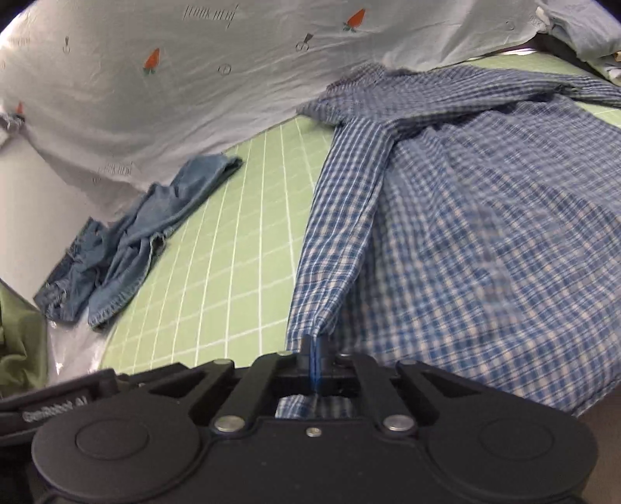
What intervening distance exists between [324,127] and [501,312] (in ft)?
1.527

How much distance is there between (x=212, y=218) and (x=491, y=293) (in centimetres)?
41.6

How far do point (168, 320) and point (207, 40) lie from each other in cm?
59.4

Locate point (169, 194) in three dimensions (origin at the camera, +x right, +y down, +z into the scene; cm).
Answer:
(-31.1, -15.6, 53.2)

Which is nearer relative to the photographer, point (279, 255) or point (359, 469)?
point (359, 469)

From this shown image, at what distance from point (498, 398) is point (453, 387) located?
0.058ft

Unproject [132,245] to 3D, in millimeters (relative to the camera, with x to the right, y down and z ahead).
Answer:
(-355, -45, 470)

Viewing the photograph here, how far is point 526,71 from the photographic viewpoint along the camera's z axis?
0.339 meters

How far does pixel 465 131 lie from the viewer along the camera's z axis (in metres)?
0.312

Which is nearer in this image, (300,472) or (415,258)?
(300,472)

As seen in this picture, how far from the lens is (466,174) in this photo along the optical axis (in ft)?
0.879

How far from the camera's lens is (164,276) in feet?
1.341

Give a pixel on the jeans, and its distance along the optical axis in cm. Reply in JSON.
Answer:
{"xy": [128, 244], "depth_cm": 46.5}

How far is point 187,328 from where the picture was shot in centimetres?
31.6

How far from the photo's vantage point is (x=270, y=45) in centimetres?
50.8

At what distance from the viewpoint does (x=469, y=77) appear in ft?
1.372

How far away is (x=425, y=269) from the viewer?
0.756ft

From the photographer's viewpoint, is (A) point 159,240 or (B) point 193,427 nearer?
(B) point 193,427
